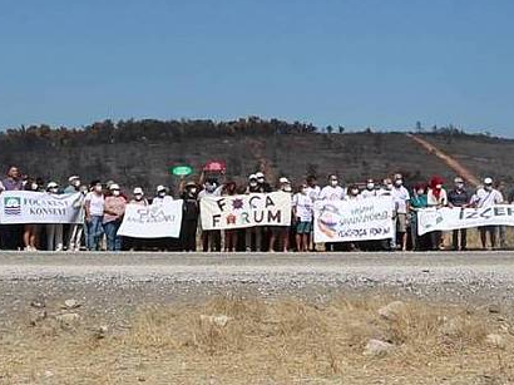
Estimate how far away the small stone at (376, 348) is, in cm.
1200.0
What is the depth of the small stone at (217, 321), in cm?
1308.6
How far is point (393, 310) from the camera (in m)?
13.414
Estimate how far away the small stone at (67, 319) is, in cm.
1360.9
